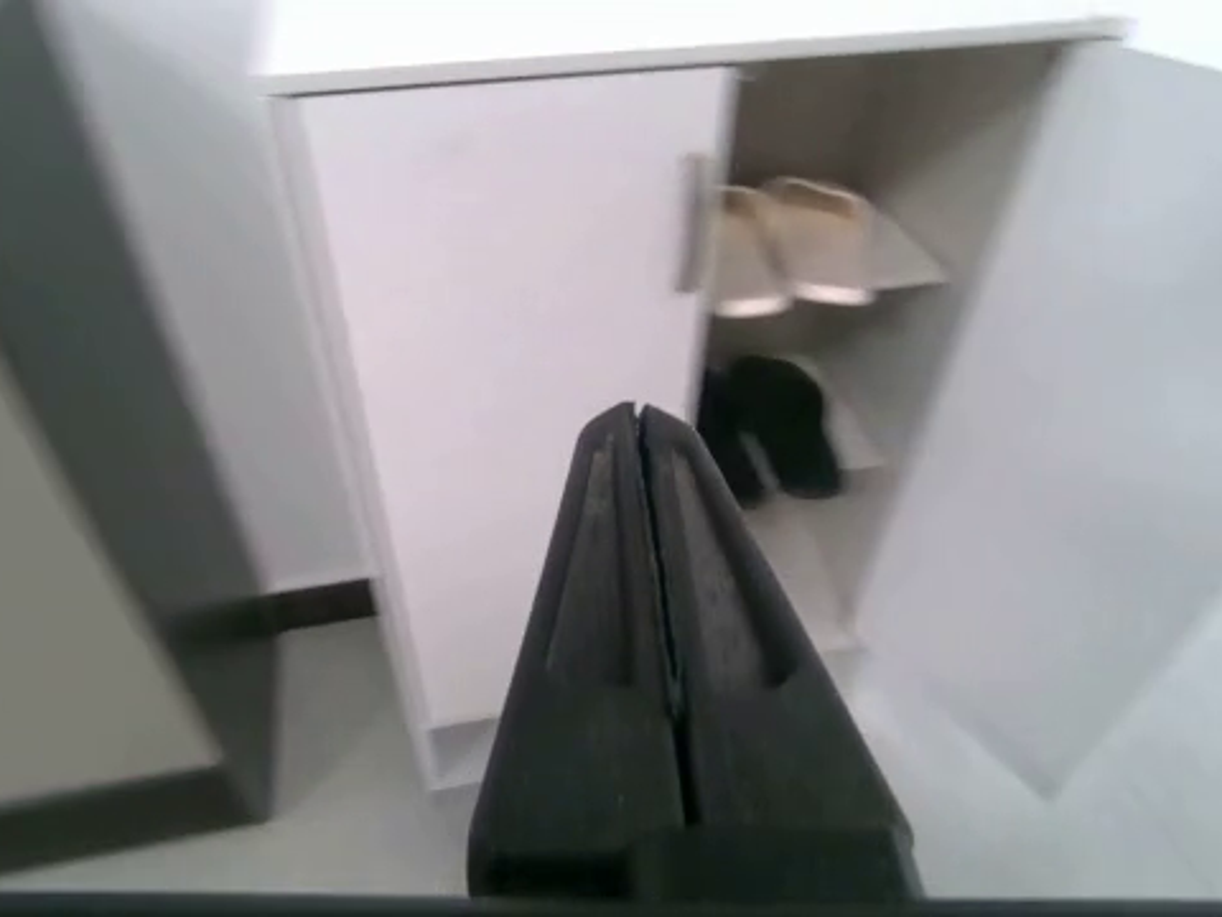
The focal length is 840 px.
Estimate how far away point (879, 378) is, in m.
0.787
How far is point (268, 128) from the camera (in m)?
0.419
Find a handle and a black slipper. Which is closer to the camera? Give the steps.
Handle: at (693, 166), depth ~ 48.8 cm
Black slipper: at (780, 403), depth ~ 82.1 cm
Comparison: 48.8 < 82.1
Closer to the camera: handle
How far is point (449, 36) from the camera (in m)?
0.441
